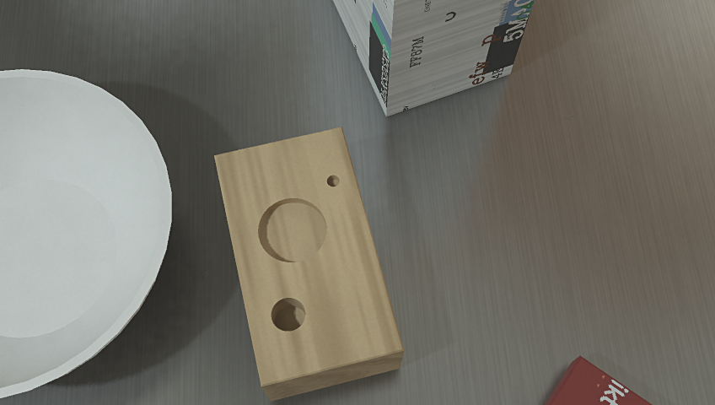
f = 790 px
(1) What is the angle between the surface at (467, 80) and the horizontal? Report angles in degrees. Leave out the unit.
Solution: 90
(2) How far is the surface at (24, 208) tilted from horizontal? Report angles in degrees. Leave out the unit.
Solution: 0
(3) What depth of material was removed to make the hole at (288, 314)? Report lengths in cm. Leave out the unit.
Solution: 1.1
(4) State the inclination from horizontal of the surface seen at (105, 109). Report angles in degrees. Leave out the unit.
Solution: 72
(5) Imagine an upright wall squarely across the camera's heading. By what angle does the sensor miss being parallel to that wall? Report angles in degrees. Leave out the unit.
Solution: 67
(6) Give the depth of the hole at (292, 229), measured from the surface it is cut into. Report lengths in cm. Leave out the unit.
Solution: 0.4
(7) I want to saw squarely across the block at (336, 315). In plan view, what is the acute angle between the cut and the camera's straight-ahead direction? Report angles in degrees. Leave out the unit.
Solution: 76
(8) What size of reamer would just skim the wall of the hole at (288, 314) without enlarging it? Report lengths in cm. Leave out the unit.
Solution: 1.1
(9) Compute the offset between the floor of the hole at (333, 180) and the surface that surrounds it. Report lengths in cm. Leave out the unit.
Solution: 0.3
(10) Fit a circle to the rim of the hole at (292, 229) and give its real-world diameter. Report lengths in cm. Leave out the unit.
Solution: 2.3
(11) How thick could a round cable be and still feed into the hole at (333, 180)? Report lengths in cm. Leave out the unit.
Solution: 0.4
